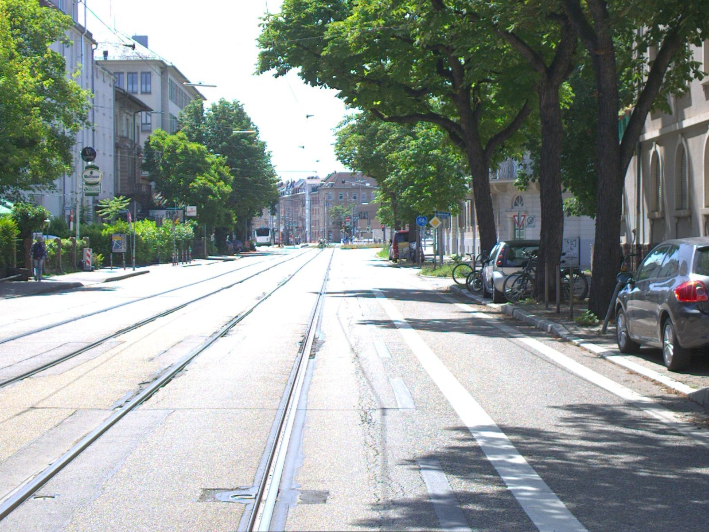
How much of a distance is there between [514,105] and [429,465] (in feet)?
128

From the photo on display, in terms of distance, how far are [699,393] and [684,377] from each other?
124cm

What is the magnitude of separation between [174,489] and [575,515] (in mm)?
2410

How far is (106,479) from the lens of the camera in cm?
952

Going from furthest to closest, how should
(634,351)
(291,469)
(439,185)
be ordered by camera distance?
(439,185), (634,351), (291,469)

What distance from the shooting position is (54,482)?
9457 millimetres

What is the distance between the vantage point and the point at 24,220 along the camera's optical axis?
53.2 meters

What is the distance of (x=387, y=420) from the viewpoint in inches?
483

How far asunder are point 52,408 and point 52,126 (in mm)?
35089

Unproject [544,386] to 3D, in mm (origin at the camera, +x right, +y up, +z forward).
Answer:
(1907, -1198, 15263)

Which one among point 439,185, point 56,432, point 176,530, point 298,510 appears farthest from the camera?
point 439,185

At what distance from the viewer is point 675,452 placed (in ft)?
36.3

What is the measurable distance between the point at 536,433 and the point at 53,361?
8296 mm

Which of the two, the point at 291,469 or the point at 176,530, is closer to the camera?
the point at 176,530

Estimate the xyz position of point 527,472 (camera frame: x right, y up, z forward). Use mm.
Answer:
(1131, -1337, 9902)

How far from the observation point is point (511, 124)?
45.7 m

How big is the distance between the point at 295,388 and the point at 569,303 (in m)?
15.3

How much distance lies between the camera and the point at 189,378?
1607 centimetres

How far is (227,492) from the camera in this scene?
908cm

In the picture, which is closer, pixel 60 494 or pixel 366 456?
pixel 60 494

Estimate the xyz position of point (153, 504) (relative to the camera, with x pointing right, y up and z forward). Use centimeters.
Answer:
(-114, -135, 863)

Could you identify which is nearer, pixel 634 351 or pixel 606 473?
pixel 606 473

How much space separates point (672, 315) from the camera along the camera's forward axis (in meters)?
17.7
